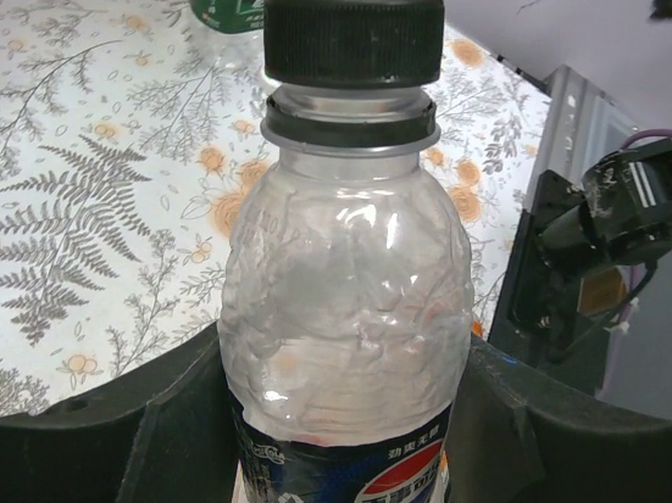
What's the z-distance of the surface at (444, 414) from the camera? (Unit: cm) about 9.6 centimeters
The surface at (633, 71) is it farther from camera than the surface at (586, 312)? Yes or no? yes
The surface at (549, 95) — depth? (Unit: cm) about 60.4 centimeters
